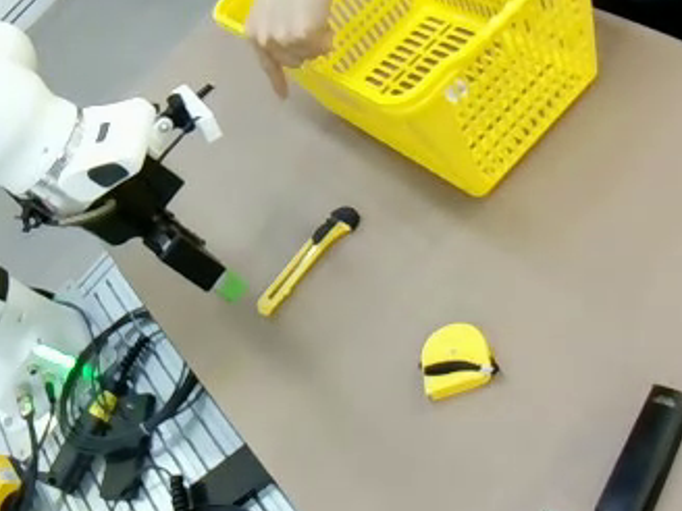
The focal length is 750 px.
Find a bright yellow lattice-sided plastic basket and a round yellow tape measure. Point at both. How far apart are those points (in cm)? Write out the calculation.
Bright yellow lattice-sided plastic basket: at (525, 40), depth: about 59.4 cm
Round yellow tape measure: at (456, 362), depth: about 62.4 cm
Gap across the image: about 27.8 cm
Depth gap = 62.4 - 59.4 = 3.0 cm
Distance = sqrt(gap across the image^2 + depth gap^2) = sqrt(27.8^2 + 3.0^2) = 28.0 cm
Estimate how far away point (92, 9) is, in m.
3.747
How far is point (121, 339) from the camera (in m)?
1.110
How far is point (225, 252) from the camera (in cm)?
87.2
